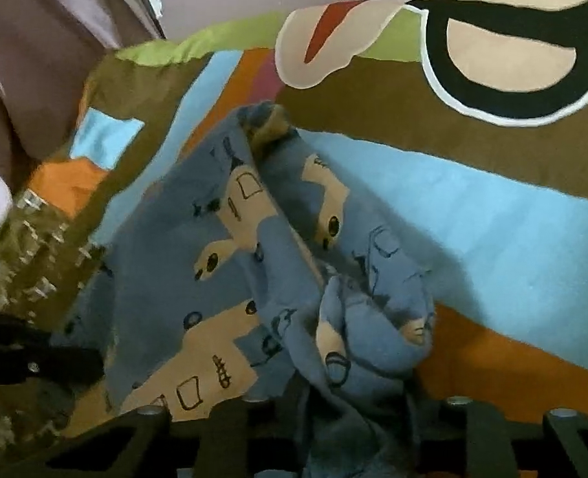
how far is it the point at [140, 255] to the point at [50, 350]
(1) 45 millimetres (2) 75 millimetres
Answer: 2
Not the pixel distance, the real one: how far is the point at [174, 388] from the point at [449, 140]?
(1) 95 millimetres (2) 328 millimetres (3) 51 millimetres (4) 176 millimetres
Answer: 4
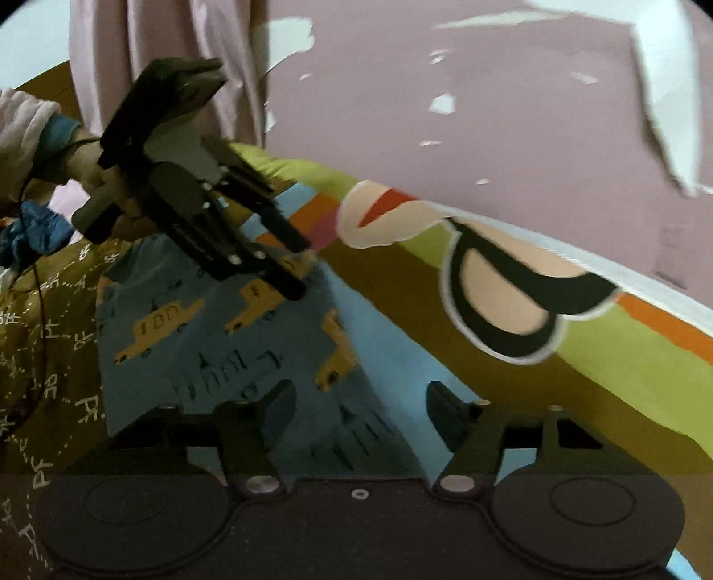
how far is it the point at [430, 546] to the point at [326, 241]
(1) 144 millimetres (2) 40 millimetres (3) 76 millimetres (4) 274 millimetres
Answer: 4
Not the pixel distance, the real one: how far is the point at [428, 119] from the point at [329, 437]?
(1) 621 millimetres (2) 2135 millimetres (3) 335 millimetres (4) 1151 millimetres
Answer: 3
